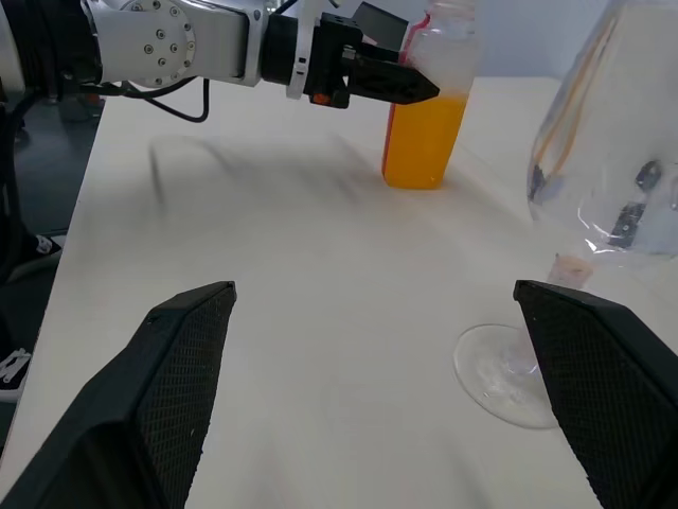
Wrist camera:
Query: Range to the surface at <406, 120>? (Unit: cm)
Result: 34.9 centimeters
Query: What's the distance between the surface at <603, 24> and the surface at <168, 21>? (Unit: cm)
Result: 26.0 centimeters
Query: How far from the camera would you say the surface at <425, 378> is? (Unit: cm)
Result: 22.4 centimeters
Query: Could you estimate how much farther the surface at <168, 21> is from the camera than the surface at <128, 368>? (Unit: cm)
Result: 21.4 centimeters
